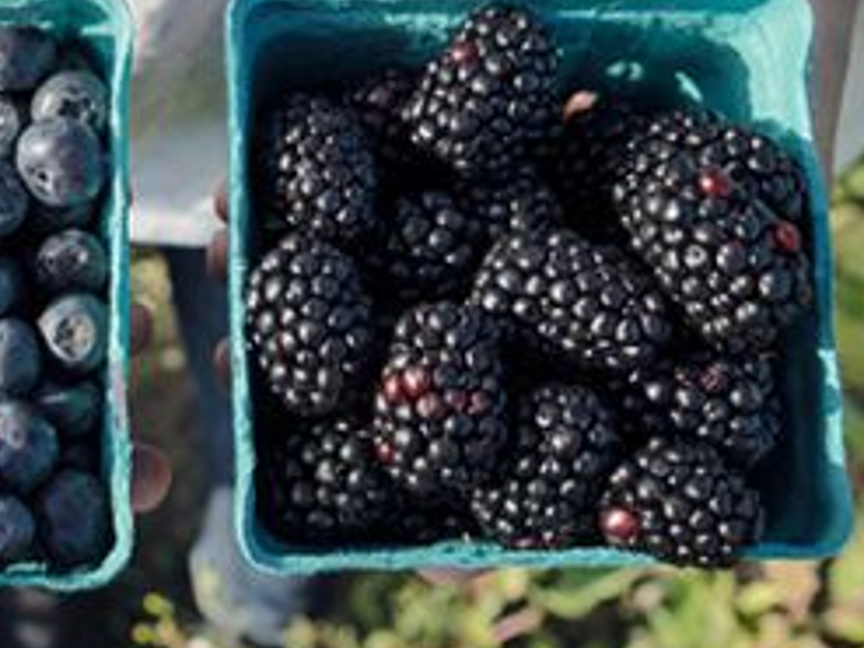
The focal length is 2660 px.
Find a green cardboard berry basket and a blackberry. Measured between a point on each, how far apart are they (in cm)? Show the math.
Green cardboard berry basket: at (596, 54), depth ~ 51.2 cm
Blackberry: at (575, 302), depth ~ 46.9 cm
Offset in the image plane ~ 4.9 cm
Depth offset = 51.2 - 46.9 = 4.3 cm
Straight-line distance = sqrt(offset in the image plane**2 + depth offset**2) = sqrt(4.9**2 + 4.3**2) = 6.5 cm
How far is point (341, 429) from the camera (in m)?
0.477
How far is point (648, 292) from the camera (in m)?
0.474
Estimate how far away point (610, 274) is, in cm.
47.1
